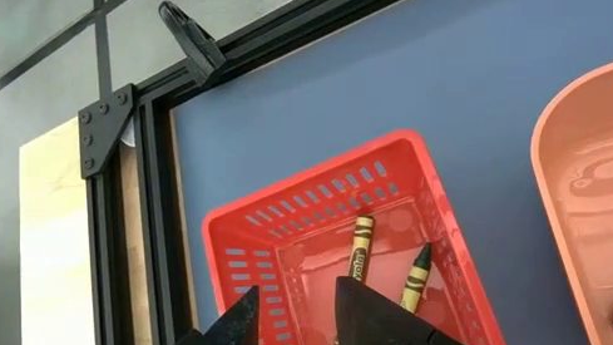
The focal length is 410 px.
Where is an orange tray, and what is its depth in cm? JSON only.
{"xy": [589, 136], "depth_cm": 17.3}
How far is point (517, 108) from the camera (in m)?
0.20
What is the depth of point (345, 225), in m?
0.24
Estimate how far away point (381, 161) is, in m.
0.19
